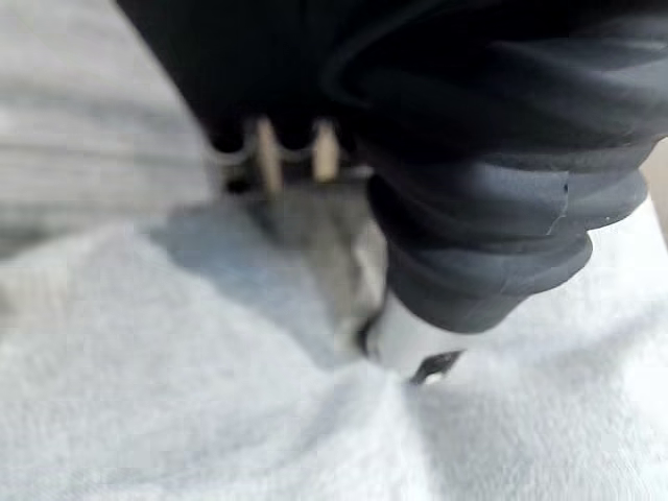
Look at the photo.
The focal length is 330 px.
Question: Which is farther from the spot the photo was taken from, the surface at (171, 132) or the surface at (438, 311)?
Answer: The surface at (171, 132), by depth.

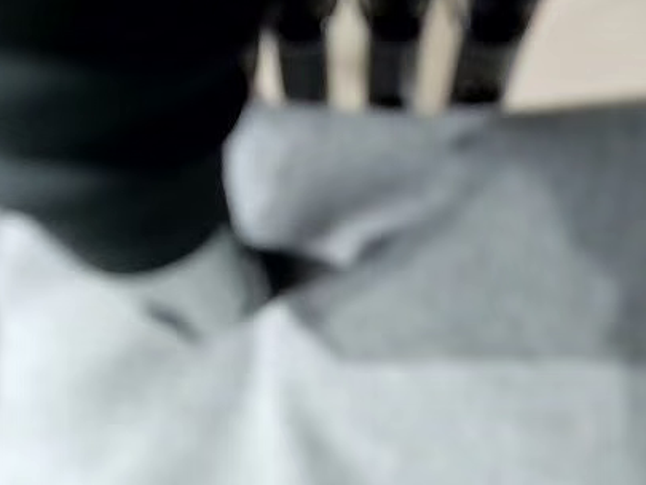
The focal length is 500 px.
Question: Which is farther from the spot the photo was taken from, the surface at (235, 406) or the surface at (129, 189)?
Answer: The surface at (235, 406), by depth.

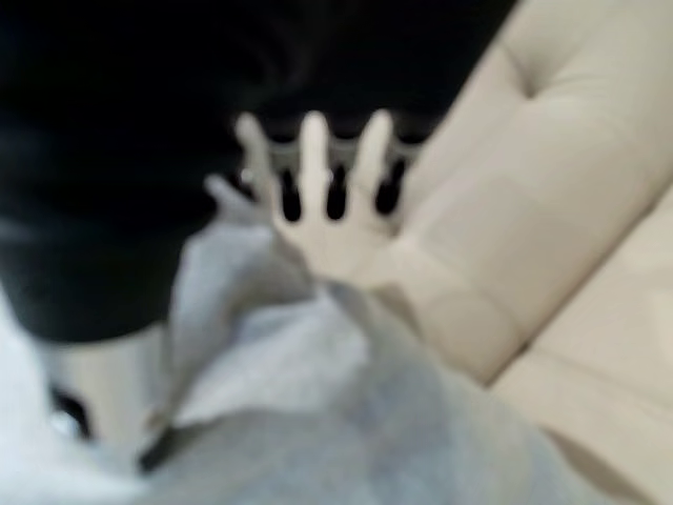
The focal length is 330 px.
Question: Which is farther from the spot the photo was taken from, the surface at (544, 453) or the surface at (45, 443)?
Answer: The surface at (544, 453), by depth.

